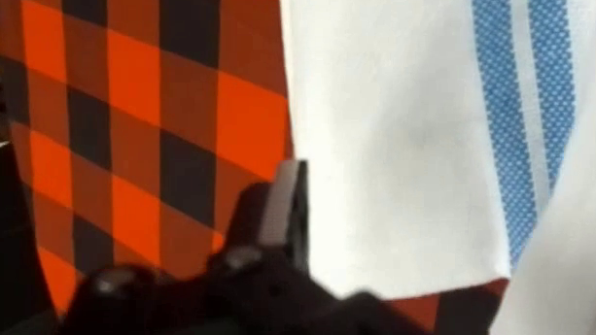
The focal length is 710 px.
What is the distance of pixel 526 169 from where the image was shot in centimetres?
19.5

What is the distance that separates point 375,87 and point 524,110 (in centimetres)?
4.1

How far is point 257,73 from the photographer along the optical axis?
30.6 cm

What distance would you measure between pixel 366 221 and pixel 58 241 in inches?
12.43

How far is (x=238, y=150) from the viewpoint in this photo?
0.329 metres

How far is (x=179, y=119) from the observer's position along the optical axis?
0.354m

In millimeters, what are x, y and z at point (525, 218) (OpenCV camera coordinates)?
(65, 15, 202)

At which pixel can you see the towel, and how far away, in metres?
(382, 8), 0.189 metres

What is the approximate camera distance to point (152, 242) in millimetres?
401

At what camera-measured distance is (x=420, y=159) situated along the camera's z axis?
0.205 meters

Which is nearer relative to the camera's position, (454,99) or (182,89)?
(454,99)

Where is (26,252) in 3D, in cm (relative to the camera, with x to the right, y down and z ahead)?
(-47.5, 14.8, 132.7)

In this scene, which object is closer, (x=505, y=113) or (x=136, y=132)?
(x=505, y=113)

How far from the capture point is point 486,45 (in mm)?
185

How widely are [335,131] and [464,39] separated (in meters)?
0.046

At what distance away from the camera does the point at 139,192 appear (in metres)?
0.397

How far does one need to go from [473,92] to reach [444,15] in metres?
0.024

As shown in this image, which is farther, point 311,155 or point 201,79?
point 201,79
